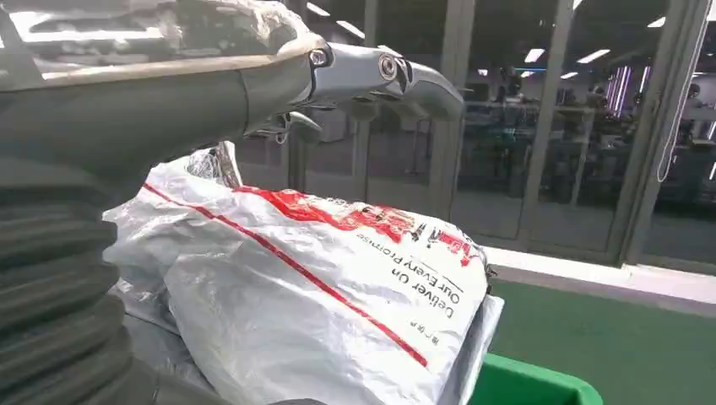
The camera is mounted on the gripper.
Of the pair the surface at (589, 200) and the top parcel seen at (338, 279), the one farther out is the surface at (589, 200).
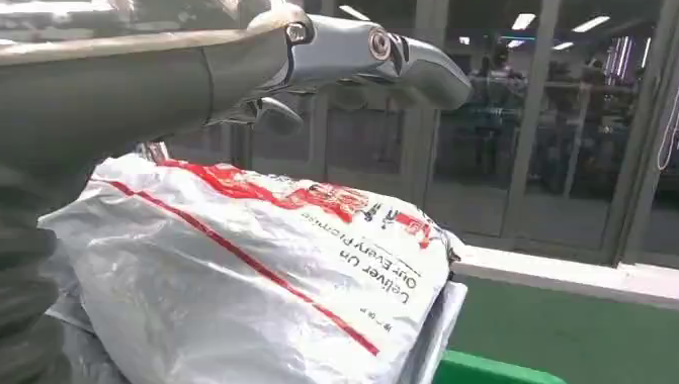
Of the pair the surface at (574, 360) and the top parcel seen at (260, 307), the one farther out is the surface at (574, 360).
